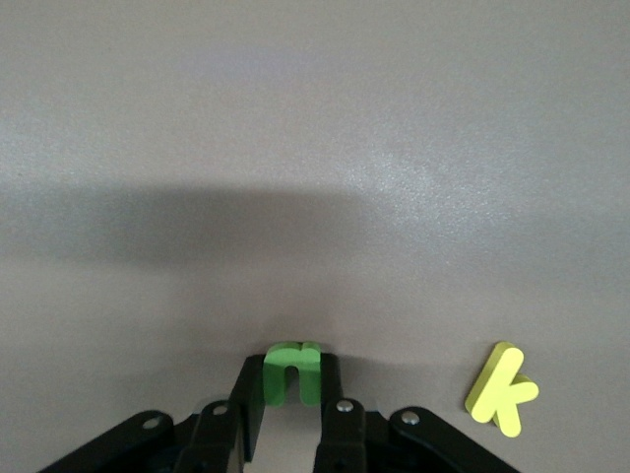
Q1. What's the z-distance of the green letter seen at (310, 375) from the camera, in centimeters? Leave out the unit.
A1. 14.6

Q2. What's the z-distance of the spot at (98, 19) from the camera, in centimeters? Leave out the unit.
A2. 14.5

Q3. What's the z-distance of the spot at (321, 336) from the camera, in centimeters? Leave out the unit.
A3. 15.6

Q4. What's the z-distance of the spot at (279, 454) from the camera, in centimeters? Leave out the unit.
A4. 16.0

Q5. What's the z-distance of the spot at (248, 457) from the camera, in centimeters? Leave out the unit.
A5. 12.5

